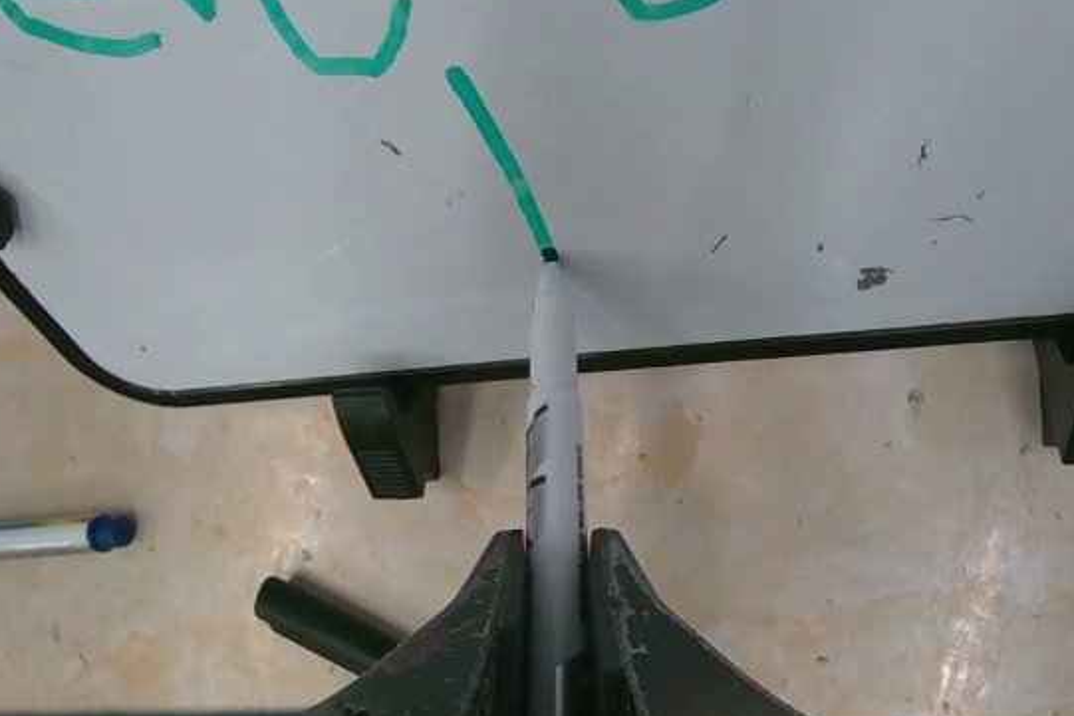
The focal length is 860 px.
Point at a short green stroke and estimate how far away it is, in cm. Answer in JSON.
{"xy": [461, 86], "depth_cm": 14.4}
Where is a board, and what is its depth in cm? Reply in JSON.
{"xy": [830, 145], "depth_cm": 14.7}
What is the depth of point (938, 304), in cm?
17.2
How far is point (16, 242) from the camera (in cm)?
17.6
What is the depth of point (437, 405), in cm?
22.0
